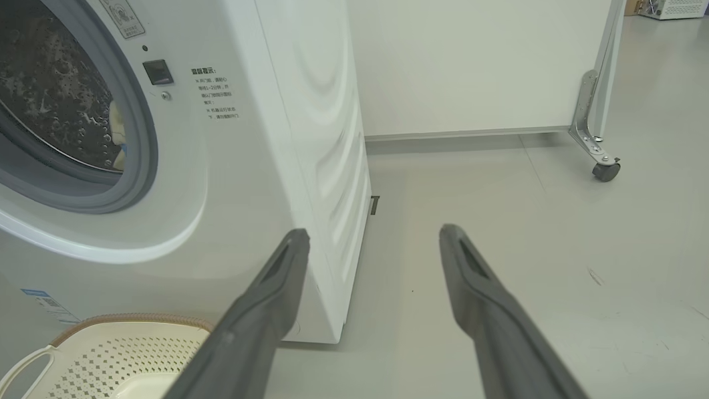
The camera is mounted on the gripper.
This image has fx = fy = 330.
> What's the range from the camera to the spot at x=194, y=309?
53.6 cm
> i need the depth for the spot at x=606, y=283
57.2 cm
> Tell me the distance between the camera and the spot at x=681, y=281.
54.6 cm
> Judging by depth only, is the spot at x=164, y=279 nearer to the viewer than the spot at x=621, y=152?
yes
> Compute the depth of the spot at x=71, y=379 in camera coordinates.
50.8 cm
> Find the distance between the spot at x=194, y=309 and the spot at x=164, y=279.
7.6 cm
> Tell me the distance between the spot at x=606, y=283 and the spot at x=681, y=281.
13.3 cm
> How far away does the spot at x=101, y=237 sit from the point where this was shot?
48.9 cm
